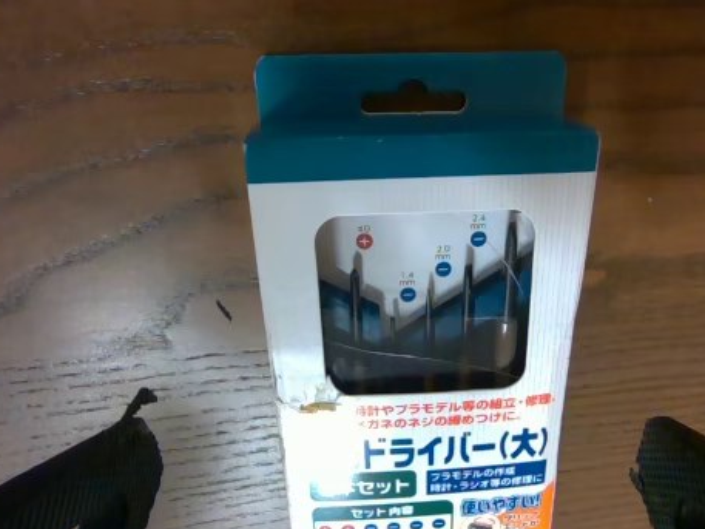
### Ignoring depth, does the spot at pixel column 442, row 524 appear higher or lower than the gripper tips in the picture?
lower

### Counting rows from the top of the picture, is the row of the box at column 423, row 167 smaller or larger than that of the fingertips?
smaller

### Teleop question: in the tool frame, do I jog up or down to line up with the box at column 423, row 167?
up

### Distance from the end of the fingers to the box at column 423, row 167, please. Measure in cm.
6.0

